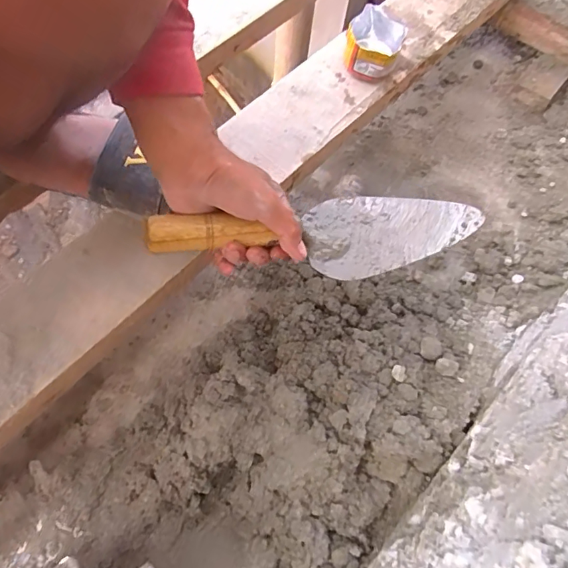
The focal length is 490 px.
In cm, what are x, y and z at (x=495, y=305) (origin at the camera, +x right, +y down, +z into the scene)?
(25.3, 2.2, 58.0)

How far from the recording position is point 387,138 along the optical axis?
0.734 meters

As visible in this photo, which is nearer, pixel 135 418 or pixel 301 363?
pixel 301 363

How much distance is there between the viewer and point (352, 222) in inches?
19.02

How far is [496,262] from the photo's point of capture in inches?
23.72

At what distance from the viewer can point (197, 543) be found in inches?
21.17

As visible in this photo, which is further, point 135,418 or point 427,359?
point 135,418

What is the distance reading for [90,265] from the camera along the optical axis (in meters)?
0.479

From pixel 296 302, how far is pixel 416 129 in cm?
35.7

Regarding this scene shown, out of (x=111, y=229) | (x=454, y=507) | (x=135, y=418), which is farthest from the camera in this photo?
(x=135, y=418)

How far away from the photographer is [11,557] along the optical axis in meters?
0.537

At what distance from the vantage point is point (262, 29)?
2.083 feet

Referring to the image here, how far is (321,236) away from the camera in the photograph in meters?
0.471

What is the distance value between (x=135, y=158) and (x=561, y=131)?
0.619m

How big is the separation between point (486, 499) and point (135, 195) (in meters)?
0.376

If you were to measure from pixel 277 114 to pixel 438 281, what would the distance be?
29.6 centimetres

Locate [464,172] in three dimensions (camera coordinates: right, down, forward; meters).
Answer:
(0.266, -0.167, 0.698)

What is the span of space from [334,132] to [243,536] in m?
0.440

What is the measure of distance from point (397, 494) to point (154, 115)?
421mm

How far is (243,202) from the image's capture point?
1.255ft

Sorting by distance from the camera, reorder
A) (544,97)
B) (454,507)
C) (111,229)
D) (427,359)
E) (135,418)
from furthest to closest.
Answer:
(544,97), (135,418), (427,359), (111,229), (454,507)

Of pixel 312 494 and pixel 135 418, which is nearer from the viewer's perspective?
pixel 312 494

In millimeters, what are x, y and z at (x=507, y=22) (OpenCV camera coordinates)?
(340, -399, 693)
